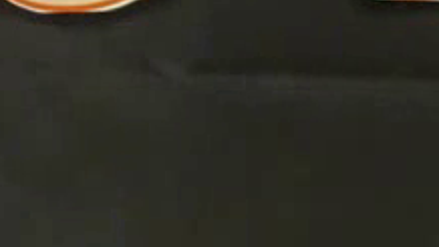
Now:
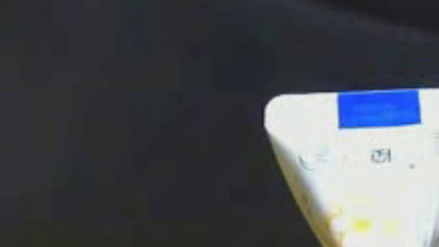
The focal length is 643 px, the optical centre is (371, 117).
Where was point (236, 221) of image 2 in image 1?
[324, 246]
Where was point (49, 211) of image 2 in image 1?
out of view
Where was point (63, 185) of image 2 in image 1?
out of view
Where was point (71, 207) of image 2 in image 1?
out of view
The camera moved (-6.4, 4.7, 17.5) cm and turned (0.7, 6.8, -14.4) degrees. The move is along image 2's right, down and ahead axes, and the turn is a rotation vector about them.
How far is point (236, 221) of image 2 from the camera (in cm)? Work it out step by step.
Same point in image 1: (324, 246)
Lens distortion: too large to triangulate
Depth ≈ 51.0 cm
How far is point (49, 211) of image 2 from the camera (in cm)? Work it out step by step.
Same point in image 1: out of view, so can't triangulate
Depth ≈ 49.4 cm
